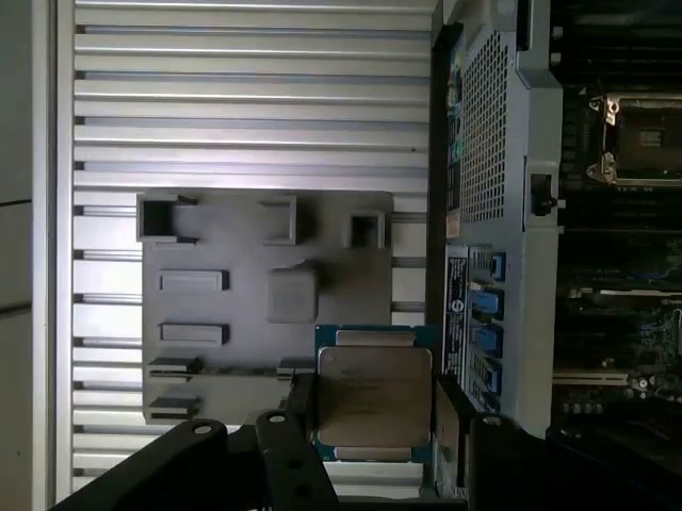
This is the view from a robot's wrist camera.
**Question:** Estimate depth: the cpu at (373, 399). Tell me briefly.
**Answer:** Depth: 0.16 m.

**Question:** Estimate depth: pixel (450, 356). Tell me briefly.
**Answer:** Depth: 0.35 m.

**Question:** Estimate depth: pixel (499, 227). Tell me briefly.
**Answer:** Depth: 0.23 m.

